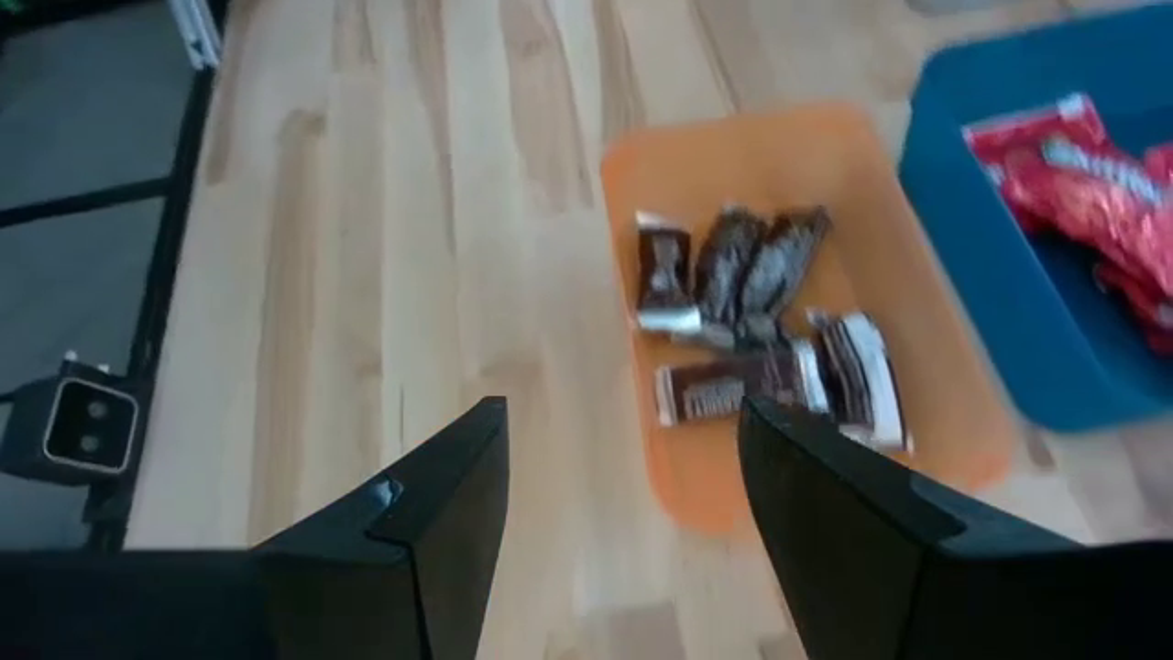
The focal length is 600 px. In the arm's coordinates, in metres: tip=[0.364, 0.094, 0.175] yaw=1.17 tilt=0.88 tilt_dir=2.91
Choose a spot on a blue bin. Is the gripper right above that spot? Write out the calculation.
Blue bin: pixel (1085, 376)
Where the gripper would land: (690, 562)
Error right in the image ≈ 0.151 m
Error up in the image ≈ 0.053 m
Image right, in the arm's axes = (cos(yaw), sin(yaw)) = (cos(1.17), sin(1.17)) = (0.390, 0.921)
Image up, in the arm's axes = (-sin(yaw), cos(yaw)) = (-0.921, 0.390)
Move = error right × image right + error up × image up = 0.151 × (0.390, 0.921) + 0.053 × (-0.921, 0.390) = (0.010, 0.160) m
Goal = tip + move = (0.364, 0.094) + (0.010, 0.160) = (0.374, 0.254) m
Length of the move = √(0.010² + 0.160²) = 0.160 m
Lined up (within 0.02 m)? 0.160 ≥ 0.02, so no
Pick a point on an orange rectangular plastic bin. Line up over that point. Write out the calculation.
Orange rectangular plastic bin: pixel (800, 156)
Where the gripper would land: (690, 562)
Error right in the image ≈ 0.074 m
Error up in the image ≈ 0.190 m
Image right, in the arm's axes = (cos(yaw), sin(yaw)) = (cos(1.17), sin(1.17)) = (0.390, 0.921)
Image up, in the arm's axes = (-sin(yaw), cos(yaw)) = (-0.921, 0.390)
Move = error right × image right + error up × image up = 0.074 × (0.390, 0.921) + 0.190 × (-0.921, 0.390) = (-0.146, 0.142) m
Goal = tip + move = (0.364, 0.094) + (-0.146, 0.142) = (0.218, 0.236) m
Length of the move = √((-0.146)² + 0.142²) = 0.204 m
Already lined up (within 0.02 m)? 0.204 ≥ 0.02, so no
